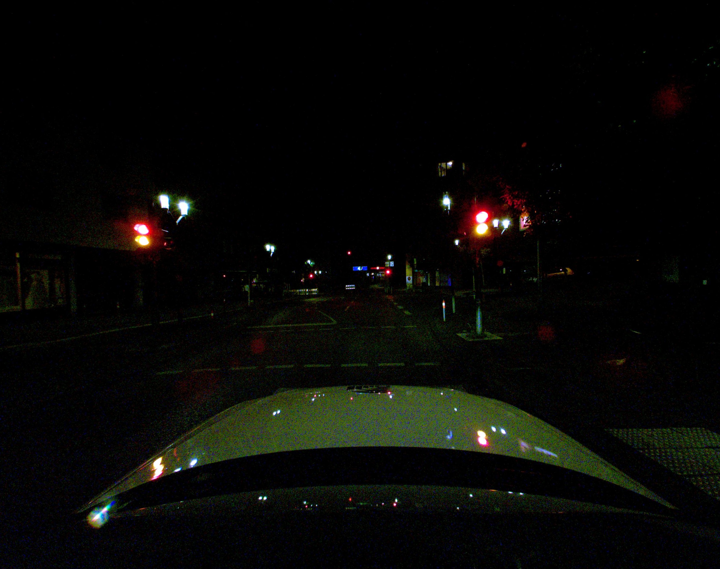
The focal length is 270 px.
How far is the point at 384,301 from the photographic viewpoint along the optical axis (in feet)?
69.4

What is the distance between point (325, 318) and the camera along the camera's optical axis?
12206 millimetres

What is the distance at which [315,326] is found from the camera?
9.78 m

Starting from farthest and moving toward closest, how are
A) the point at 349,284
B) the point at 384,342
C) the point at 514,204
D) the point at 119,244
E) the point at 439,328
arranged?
the point at 349,284 > the point at 119,244 > the point at 439,328 > the point at 384,342 > the point at 514,204

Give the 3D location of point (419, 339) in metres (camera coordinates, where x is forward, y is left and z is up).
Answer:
(7.13, -1.44, -1.47)

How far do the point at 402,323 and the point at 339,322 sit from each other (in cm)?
244

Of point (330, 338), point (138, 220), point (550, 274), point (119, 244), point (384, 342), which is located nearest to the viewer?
point (384, 342)

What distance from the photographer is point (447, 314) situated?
11.4m

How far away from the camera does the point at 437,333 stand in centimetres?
769

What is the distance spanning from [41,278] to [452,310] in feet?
62.0

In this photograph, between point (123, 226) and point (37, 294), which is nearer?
point (37, 294)

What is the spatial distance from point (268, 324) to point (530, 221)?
979 cm

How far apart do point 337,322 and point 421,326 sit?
3427 mm

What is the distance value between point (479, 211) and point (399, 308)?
8.83 meters

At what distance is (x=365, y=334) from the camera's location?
789 centimetres

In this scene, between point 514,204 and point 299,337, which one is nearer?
point 514,204

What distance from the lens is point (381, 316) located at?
39.9 ft

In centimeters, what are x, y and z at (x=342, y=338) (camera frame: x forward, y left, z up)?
(757, 64, -155)

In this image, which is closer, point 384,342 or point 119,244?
point 384,342

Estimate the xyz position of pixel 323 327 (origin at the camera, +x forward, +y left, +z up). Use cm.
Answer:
(963, 148, -156)

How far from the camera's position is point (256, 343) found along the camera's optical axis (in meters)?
7.34

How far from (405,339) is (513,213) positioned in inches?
152

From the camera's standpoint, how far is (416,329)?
8551mm
